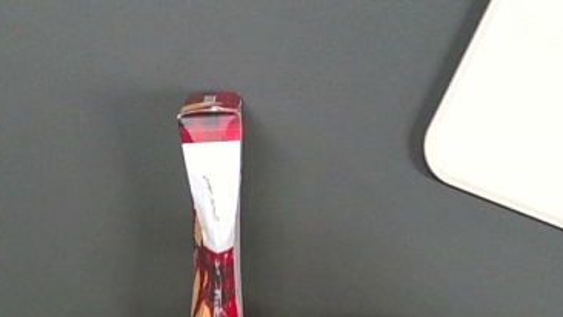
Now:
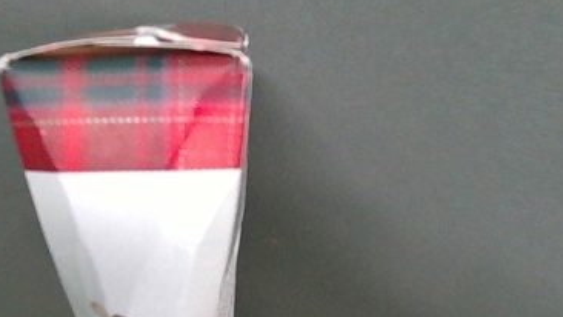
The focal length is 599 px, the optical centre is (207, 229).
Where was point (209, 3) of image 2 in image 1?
[225, 78]
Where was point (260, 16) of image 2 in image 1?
[248, 82]
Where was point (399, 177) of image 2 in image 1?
[317, 153]
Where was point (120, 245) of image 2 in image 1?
[202, 173]
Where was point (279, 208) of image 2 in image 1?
[262, 170]
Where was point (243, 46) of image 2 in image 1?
[241, 97]
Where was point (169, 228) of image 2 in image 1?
[217, 167]
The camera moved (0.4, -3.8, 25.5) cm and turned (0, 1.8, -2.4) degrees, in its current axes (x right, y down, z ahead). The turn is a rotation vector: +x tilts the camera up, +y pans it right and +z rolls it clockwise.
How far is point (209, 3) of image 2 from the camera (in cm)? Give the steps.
In image 1: (225, 78)
Lens distortion: small
With the camera's turn undone = (225, 78) rotated by (0, -1.8, 2.4) degrees = (212, 79)
Disparity in y = 79 - 3 = 76 px
Pixels from centre = 79 - 229 = -150 px
Depth = (focal length * move down - pixels from centre * move ahead) / disparity = (599 * (-3.8) - (-150) * 25.5) / 76 = (-2276.2 - (-3825)) / 76 = 1548.8 / 76 = 20.4 cm
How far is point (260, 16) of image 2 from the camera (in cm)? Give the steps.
In image 1: (248, 82)
Lens distortion: small
With the camera's turn undone = (248, 82) rotated by (0, -1.8, 2.4) degrees = (235, 84)
Disparity in y = 84 - 16 = 68 px
Pixels from centre = 84 - 229 = -145 px
Depth = (focal length * move down - pixels from centre * move ahead) / disparity = (599 * (-3.8) - (-145) * 25.5) / 68 = (-2276.2 - (-3697.5)) / 68 = 1421.3 / 68 = 20.9 cm
